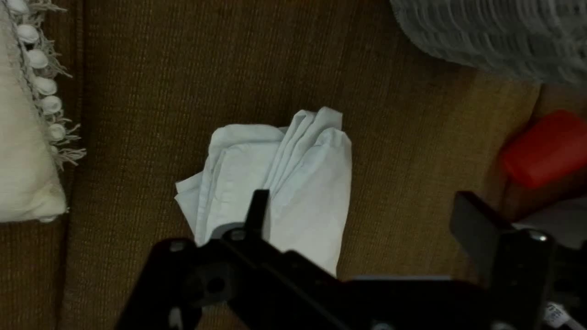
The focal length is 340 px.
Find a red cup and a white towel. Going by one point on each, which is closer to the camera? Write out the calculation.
Red cup: pixel (545, 155), depth ≈ 39.9 cm
White towel: pixel (290, 161), depth ≈ 30.6 cm
Depths: 30.6 < 39.9
Closer to the camera: white towel
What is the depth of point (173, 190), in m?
0.342
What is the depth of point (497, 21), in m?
0.225
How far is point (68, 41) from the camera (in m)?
0.296
